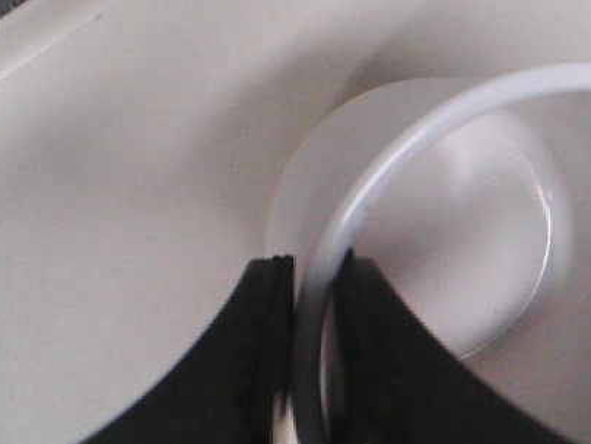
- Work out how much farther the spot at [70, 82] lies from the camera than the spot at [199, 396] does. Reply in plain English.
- I'd say 121 mm.
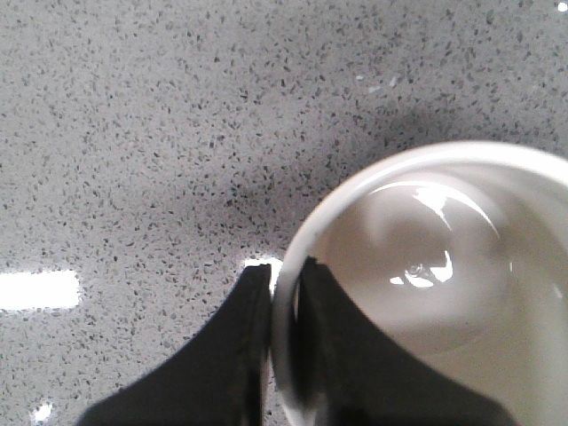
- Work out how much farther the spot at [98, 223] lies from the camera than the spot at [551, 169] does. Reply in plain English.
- I'd say 107 mm.
